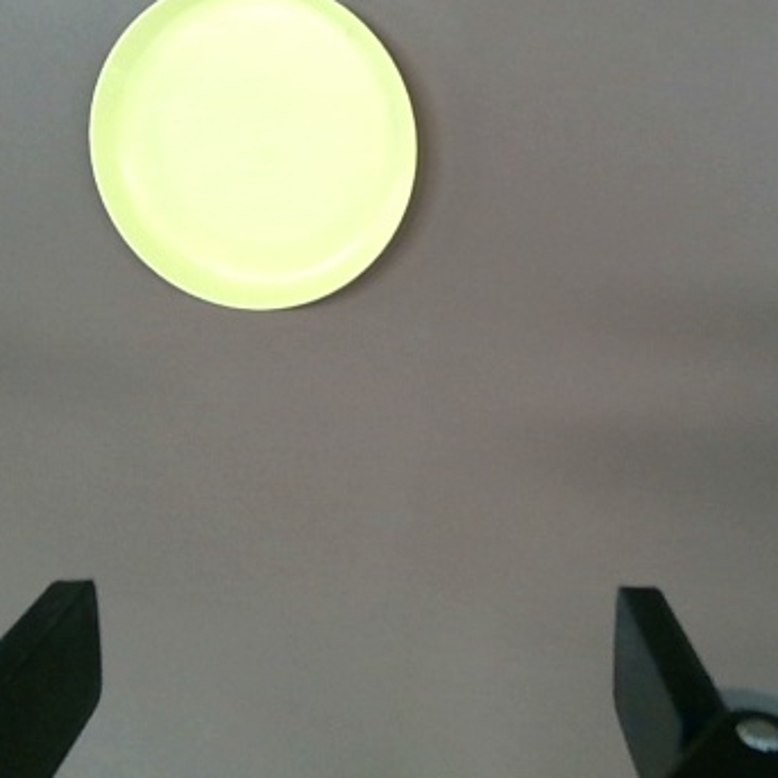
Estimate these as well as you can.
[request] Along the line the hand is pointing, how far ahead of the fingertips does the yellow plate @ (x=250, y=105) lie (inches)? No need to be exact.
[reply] 14
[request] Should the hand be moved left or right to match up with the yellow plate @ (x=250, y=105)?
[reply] left
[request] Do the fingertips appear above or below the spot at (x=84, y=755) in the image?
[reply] above
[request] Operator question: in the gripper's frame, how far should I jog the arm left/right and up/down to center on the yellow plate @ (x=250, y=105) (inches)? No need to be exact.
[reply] left 3 and up 5
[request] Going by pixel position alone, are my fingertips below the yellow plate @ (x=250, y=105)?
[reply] yes
